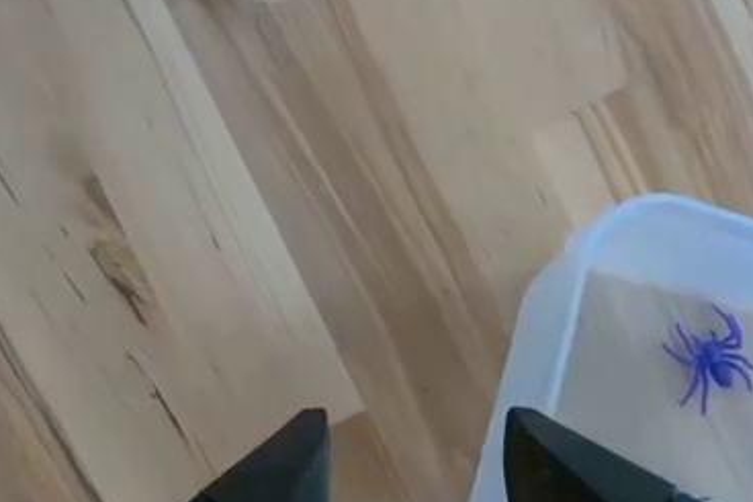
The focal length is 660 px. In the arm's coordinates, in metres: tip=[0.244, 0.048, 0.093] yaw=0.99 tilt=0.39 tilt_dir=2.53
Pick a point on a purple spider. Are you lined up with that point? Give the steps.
Purple spider: pixel (713, 355)
Where the gripper would land: (395, 386)
Gap right in the picture: about 0.106 m
Gap up in the picture: about 0.010 m
Picture right, in the arm's axes = (cos(yaw), sin(yaw)) = (cos(0.99), sin(0.99)) = (0.549, 0.836)
Picture up, in the arm's axes = (-sin(yaw), cos(yaw)) = (-0.836, 0.549)
Move = gap right * picture right + gap up * picture up = 0.106 * (0.549, 0.836) + 0.010 * (-0.836, 0.549) = (0.050, 0.094) m
Target = tip + move = (0.244, 0.048) + (0.050, 0.094) = (0.294, 0.142) m
Length of the move = sqrt(0.050^2 + 0.094^2) = 0.106 m
Lined up (within 0.02 m)? 0.106 >= 0.02, so no
